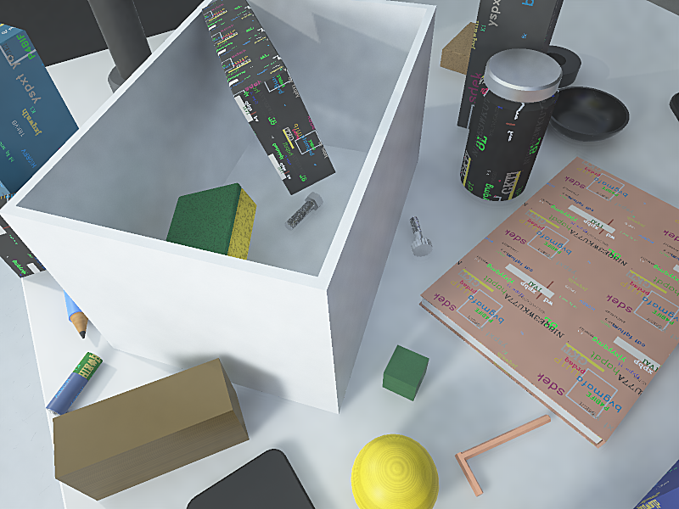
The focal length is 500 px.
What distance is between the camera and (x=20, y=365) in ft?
4.073

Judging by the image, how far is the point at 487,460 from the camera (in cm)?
35.5

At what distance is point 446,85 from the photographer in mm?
638

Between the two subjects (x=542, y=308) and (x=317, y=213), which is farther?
(x=317, y=213)

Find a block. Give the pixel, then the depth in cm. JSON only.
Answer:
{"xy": [148, 431], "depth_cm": 31.5}

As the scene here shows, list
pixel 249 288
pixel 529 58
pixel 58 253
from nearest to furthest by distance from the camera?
pixel 249 288
pixel 58 253
pixel 529 58

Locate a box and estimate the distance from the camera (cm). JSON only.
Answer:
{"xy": [266, 94], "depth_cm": 31.3}

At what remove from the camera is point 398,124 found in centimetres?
35.6

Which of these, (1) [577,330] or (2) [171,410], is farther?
(1) [577,330]

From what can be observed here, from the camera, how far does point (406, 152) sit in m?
0.433

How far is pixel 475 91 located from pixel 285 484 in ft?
1.423

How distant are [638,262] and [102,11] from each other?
0.597m

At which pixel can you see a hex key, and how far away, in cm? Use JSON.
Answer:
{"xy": [491, 444], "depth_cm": 35.7}

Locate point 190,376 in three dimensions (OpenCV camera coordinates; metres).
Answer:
(-0.101, 0.083, 0.337)

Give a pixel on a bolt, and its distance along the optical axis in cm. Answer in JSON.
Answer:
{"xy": [420, 243], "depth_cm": 45.5}

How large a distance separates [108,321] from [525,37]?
0.449m

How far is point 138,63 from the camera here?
1.943ft

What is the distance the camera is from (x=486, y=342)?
39.6cm

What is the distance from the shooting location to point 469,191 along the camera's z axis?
51.1 centimetres

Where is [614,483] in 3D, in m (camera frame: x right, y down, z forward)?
(0.190, 0.158, 0.343)

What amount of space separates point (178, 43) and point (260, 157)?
17.2 cm
